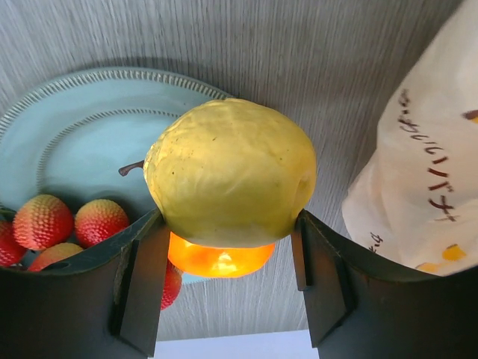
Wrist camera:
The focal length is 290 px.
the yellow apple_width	2.8 inches
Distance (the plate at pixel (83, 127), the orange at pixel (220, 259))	4.9 inches
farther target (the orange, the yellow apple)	The orange
